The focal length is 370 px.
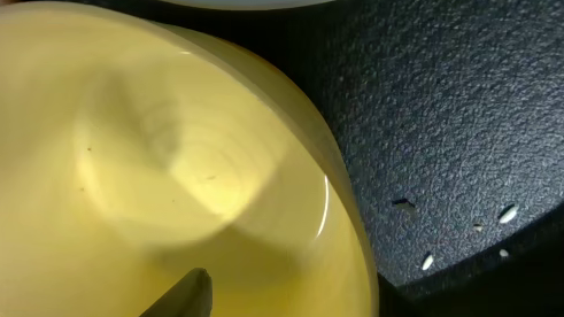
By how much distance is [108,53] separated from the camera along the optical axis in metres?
0.097

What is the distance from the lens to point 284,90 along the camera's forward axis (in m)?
0.088

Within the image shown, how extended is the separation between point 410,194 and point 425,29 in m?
0.049

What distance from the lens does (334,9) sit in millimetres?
95

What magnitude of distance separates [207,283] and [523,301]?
0.091 meters

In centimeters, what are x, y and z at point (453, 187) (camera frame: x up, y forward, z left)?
(-0.9, 11.0, -5.0)

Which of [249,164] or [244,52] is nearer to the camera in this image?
[244,52]

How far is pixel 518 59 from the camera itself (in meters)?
0.090

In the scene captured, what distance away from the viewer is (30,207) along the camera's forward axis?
117 millimetres

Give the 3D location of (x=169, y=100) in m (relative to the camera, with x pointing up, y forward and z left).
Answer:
(0.017, 0.109, 0.033)

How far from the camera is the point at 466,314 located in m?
0.118

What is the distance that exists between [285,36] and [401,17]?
0.030 meters

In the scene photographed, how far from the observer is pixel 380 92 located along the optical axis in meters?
0.102

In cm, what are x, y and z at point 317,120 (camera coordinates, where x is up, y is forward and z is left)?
(1.0, 9.6, -0.9)

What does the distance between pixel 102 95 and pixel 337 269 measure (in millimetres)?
86

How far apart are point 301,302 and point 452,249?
0.051 meters

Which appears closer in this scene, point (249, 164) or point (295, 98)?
point (295, 98)

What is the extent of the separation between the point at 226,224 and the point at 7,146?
0.225 feet

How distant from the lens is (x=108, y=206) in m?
0.133

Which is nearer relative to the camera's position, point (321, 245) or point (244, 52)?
point (244, 52)

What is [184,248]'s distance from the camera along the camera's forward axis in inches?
5.33
